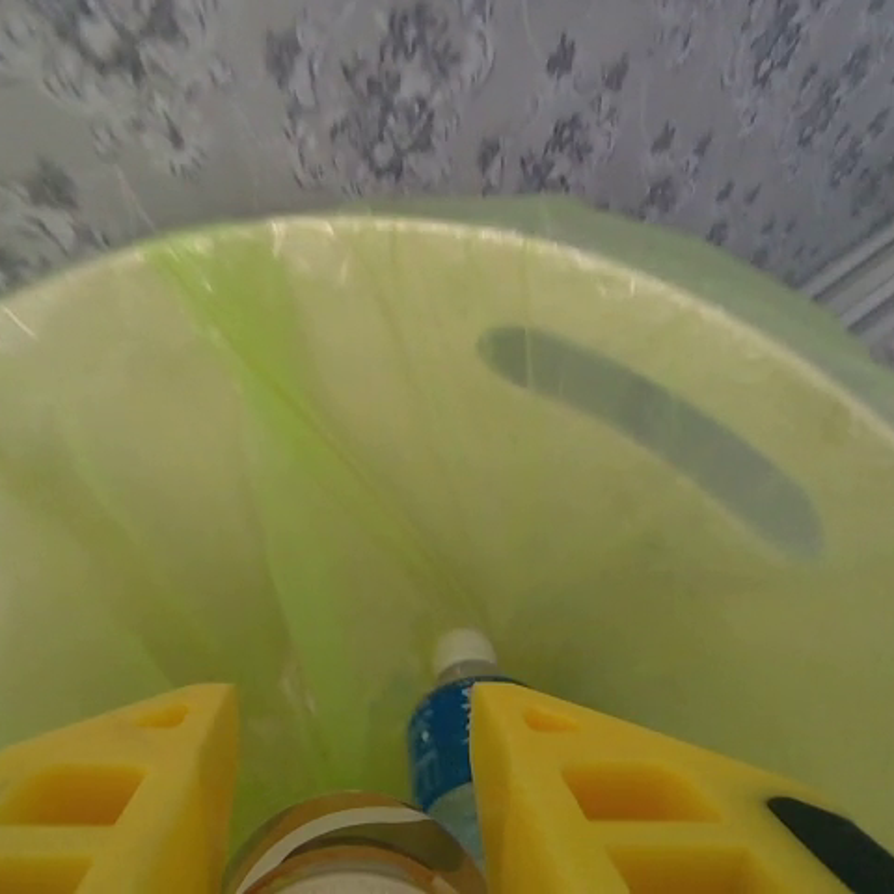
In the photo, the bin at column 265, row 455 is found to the left of the gripper.
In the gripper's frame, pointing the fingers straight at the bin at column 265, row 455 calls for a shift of 1.0 in to the left and 0.9 in down.
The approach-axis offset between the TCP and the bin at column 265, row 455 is 4.8 in.
